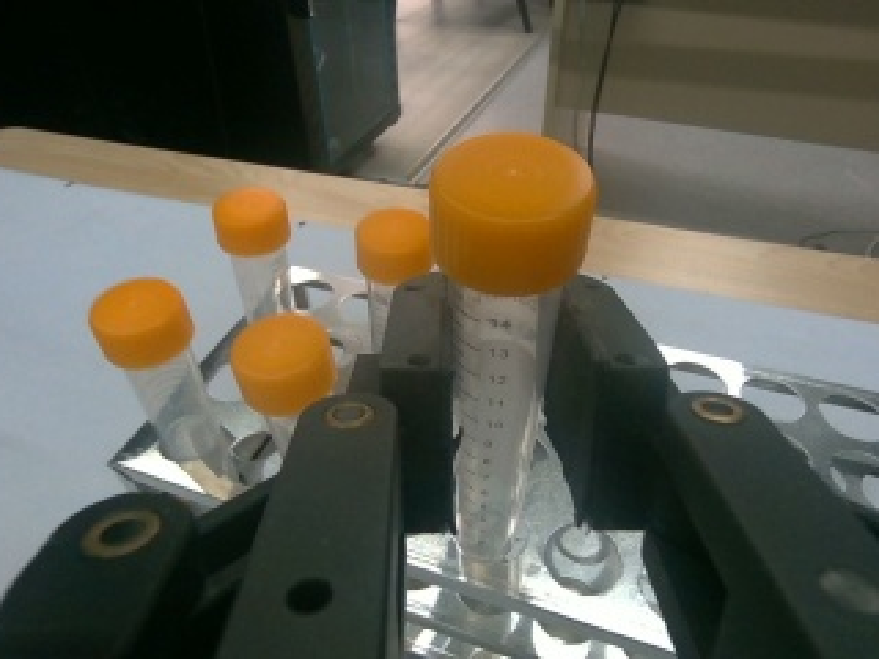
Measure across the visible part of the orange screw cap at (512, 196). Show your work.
True size ~ 1.9 cm
Edges: (512, 133), (512, 295)
Size in the image = 295 - 133 = 162 px
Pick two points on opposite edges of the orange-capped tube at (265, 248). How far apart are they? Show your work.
True size ~ 1.6 cm
Edges: (231, 258), (287, 242)
Size in the image = sqrt((287 - 231)**2 + (258 - 242)**2) = 58 px
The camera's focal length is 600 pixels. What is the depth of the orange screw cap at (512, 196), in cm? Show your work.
Distance = focal length * true size / size in the image = 600 * 1.9 / 162 = 7.0 cm
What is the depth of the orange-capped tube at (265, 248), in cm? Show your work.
Distance = focal length * true size / size in the image = 600 * 1.6 / 58 = 16.6 cm
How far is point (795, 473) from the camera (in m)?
0.061
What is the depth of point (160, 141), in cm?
141.4
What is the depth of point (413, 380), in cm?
7.6
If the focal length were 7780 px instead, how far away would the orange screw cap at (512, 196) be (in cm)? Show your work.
Distance = focal length * true size / size in the image = 7780 * 1.9 / 162 = 91.2 cm
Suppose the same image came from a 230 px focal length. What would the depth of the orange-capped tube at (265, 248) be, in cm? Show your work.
Distance = focal length * true size / size in the image = 230 * 1.6 / 58 = 6.3 cm
